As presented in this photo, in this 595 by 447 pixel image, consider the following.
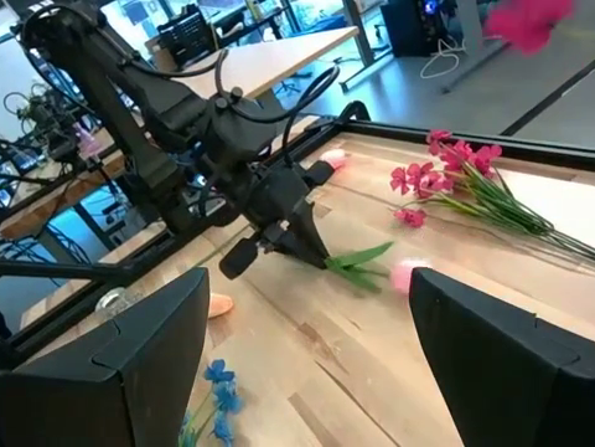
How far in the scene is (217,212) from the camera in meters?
0.736

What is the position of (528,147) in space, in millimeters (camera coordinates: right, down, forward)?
(283, -94, 503)

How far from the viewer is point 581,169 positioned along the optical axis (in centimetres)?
45.8

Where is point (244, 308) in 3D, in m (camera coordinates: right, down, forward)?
(-0.068, 0.108, 0.515)

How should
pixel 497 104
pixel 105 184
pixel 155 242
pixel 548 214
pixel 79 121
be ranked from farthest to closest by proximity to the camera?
1. pixel 497 104
2. pixel 79 121
3. pixel 105 184
4. pixel 155 242
5. pixel 548 214

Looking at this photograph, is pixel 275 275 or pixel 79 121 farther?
pixel 79 121

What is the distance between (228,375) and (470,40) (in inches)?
123.53

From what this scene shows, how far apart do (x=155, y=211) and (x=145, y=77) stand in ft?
0.896

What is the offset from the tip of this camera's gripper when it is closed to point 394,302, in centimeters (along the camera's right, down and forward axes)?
(9.4, 6.4, 31.3)

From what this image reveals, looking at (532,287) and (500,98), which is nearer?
(532,287)

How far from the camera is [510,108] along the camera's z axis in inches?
88.60

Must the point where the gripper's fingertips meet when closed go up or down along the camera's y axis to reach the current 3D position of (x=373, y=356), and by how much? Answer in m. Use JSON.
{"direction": "down", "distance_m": 0.107}

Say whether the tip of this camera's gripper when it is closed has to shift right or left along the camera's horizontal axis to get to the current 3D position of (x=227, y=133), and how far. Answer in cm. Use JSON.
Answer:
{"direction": "left", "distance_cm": 7.7}

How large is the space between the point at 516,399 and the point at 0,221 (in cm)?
191.1

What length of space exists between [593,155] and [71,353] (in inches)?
20.90

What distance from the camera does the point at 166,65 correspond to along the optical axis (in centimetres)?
357.3

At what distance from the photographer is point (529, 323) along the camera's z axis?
0.075 m

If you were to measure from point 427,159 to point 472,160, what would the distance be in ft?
0.372

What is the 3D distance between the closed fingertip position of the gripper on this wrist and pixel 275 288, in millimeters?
417

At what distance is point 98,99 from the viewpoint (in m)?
0.563

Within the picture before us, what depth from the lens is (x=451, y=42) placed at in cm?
318.4

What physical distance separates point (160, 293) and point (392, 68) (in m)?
3.810

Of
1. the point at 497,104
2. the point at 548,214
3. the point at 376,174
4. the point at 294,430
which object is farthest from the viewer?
the point at 497,104

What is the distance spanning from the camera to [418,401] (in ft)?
1.084

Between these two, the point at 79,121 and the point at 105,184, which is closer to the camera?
the point at 105,184

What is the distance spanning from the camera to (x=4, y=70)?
3825mm

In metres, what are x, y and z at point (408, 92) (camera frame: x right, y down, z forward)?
(0.821, -0.973, 3.019)
